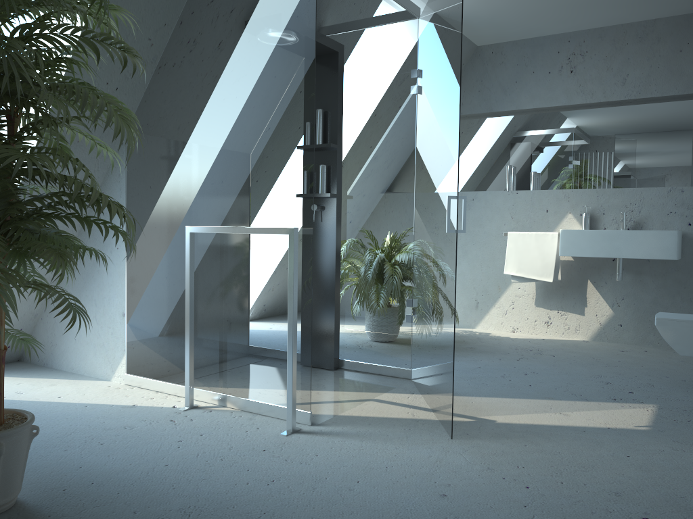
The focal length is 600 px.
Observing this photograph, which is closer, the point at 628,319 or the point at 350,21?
the point at 350,21

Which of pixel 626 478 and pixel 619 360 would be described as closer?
pixel 626 478

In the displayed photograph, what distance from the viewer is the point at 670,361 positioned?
4100 millimetres

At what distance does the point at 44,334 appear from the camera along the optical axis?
11.9ft

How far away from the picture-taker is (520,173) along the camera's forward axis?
523 centimetres

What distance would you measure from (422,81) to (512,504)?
7.19ft

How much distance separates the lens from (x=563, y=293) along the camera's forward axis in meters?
4.96

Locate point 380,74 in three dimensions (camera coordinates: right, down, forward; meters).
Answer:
(0.20, -1.08, 3.51)

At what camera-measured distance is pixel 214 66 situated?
284 cm

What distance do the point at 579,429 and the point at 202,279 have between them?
187 cm

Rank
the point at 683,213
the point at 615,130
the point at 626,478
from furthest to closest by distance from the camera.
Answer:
the point at 615,130
the point at 683,213
the point at 626,478

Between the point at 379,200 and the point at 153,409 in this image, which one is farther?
the point at 379,200

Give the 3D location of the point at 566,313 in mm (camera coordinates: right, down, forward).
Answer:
(1816, 449, 4947)

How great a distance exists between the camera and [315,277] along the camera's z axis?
3722 mm

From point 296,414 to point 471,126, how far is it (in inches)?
144

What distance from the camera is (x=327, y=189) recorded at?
12.0 ft

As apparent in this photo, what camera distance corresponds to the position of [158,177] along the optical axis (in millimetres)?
3068

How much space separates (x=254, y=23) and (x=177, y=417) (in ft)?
5.95

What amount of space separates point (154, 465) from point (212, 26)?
1.97m

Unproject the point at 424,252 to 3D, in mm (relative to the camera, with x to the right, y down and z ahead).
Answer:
(404, -37, 3103)

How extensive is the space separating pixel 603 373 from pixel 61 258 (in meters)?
3.23

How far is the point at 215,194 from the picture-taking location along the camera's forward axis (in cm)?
287

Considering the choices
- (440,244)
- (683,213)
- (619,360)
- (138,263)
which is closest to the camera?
(440,244)
